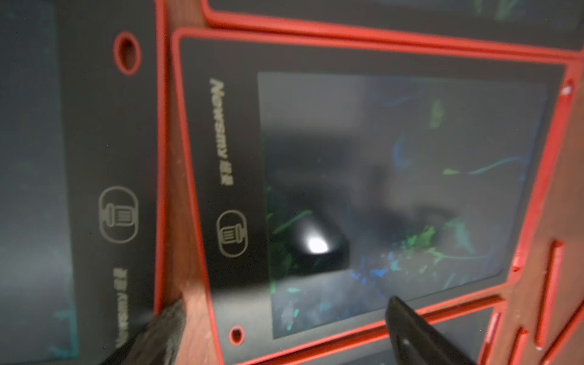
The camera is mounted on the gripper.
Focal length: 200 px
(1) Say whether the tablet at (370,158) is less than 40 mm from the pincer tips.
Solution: No.
